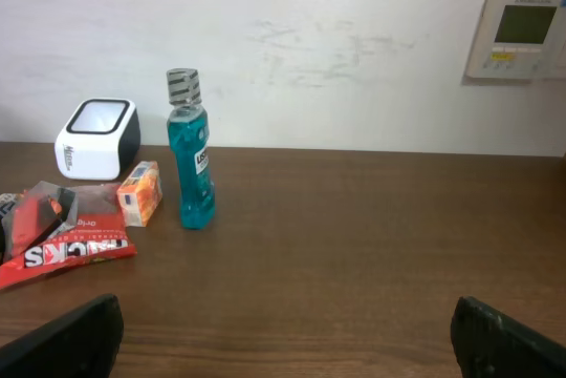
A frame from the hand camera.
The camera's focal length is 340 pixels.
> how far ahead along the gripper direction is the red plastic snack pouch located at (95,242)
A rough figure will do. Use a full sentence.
The gripper's remaining advance to be level with the red plastic snack pouch located at (95,242) is 8 in.
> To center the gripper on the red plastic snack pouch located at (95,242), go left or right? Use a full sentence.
To bring the tool in line with the red plastic snack pouch located at (95,242), nudge it left.
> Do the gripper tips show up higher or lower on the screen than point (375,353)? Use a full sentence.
In the camera image, the gripper tips appear higher than point (375,353).
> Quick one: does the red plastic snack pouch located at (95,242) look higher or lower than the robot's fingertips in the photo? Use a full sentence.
In the photo, the red plastic snack pouch located at (95,242) appears higher than the robot's fingertips.
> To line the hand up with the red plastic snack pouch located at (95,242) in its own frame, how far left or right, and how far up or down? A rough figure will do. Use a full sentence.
Aligning the claw with the red plastic snack pouch located at (95,242) in the gripper's own frame takes 7 in left and 5 in down.
